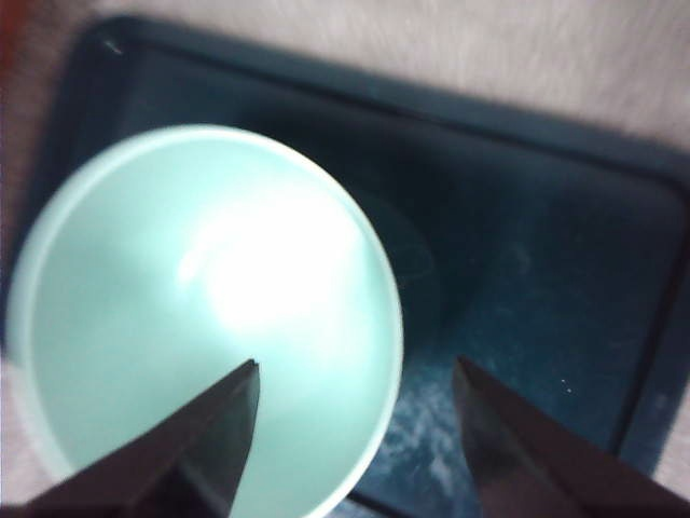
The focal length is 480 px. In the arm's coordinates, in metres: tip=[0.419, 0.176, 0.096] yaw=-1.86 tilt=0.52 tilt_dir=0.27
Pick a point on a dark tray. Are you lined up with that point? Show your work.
Dark tray: pixel (533, 231)
Where the gripper would land: (400, 348)
Error right in the picture ≈ 0.046 m
Error up in the picture ≈ 0.043 m
Picture right, in the arm's axes = (cos(yaw), sin(yaw)) = (cos(-1.86), sin(-1.86)) = (-0.285, -0.958)
Picture up, in the arm's axes = (-sin(yaw), cos(yaw)) = (0.958, -0.285)
Move = error right × picture right + error up × picture up = 0.046 × (-0.285, -0.958) + 0.043 × (0.958, -0.285) = (0.028, -0.056) m
New position = tip + move = (0.419, 0.176) + (0.028, -0.056) = (0.447, 0.120) m
Length of the move = √(0.028² + (-0.056)²) = 0.063 m
Lined up (within 0.02 m)? 0.063 ≥ 0.02, so no
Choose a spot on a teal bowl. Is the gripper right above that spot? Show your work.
Teal bowl: pixel (199, 250)
Where the gripper would land: (400, 348)
Error right in the picture ≈ -0.077 m
Error up in the picture ≈ 0.035 m
Picture right, in the arm's axes = (cos(yaw), sin(yaw)) = (cos(-1.86), sin(-1.86)) = (-0.285, -0.958)
Picture up, in the arm's axes = (-sin(yaw), cos(yaw)) = (0.958, -0.285)
Move = error right × picture right + error up × picture up = -0.077 × (-0.285, -0.958) + 0.035 × (0.958, -0.285) = (0.055, 0.064) m
New position = tip + move = (0.419, 0.176) + (0.055, 0.064) = (0.474, 0.240) m
Length of the move = √(0.055² + 0.064²) = 0.084 m
Lined up (within 0.02 m)? 0.084 ≥ 0.02, so no
